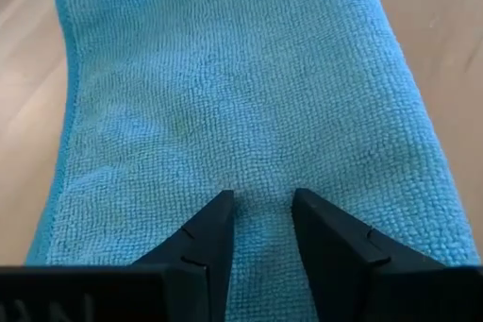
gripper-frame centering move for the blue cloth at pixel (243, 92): 0.3 in left, 1.4 in up
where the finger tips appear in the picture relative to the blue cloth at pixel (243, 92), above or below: below
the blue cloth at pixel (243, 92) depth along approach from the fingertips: 1.4 in
